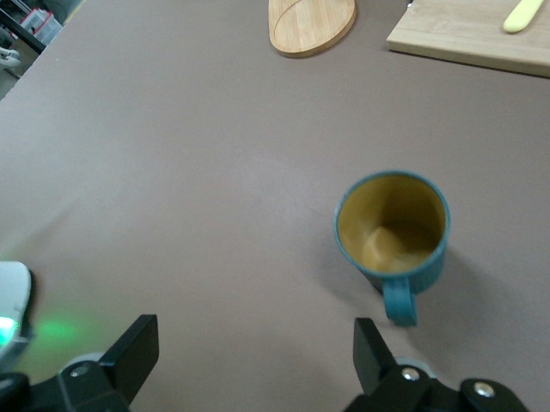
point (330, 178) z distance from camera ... 39.1 centimetres
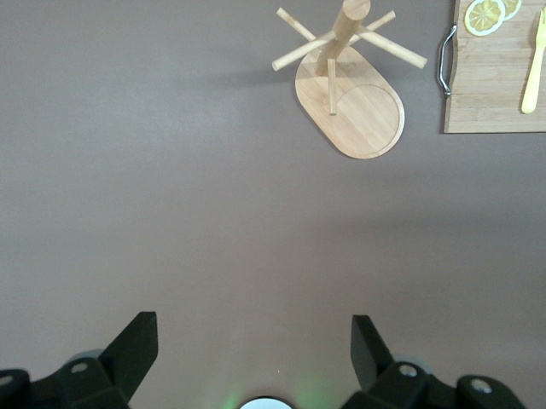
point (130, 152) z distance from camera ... 60.9 centimetres
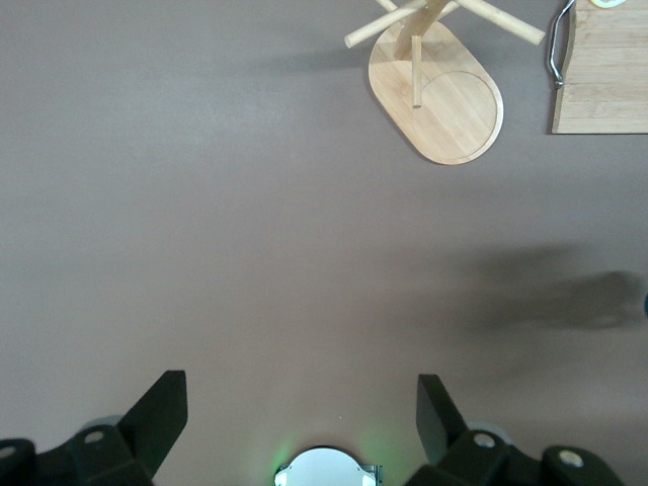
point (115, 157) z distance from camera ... 60.0 centimetres
